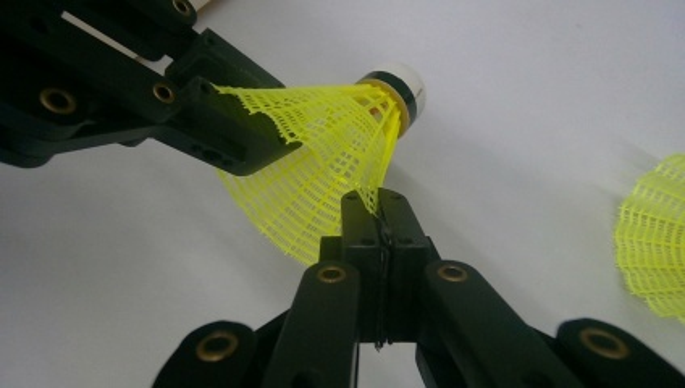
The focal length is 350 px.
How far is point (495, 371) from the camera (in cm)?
4.6
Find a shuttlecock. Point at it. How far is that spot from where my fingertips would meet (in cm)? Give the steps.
Where the fingertips would meet: at (369, 214), depth: about 11.2 cm
Shuttlecock: at (650, 225), depth: about 14.6 cm
Ahead = object depth - fingertip depth = 14.6 - 11.2 = 3.4 cm
Right of the fingertips: about 12.1 cm
Down from the fingertips: about 0.7 cm
Distance = sqrt(ahead^2 + right^2 + down^2) = sqrt(3.4^2 + 12.1^2 + 0.7^2) = 12.6 cm
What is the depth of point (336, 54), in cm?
20.3
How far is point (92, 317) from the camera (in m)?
0.16
